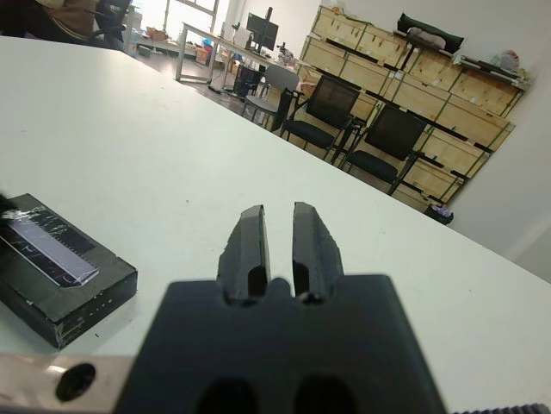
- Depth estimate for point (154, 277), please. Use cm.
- I'd say 20.5 cm.
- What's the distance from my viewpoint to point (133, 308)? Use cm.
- Approximately 17.9 cm.
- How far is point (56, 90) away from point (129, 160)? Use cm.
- It's about 23.6 cm.
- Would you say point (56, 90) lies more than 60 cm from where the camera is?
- No.
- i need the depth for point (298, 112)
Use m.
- Looks like 2.842 m.
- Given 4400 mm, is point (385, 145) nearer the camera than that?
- Yes.
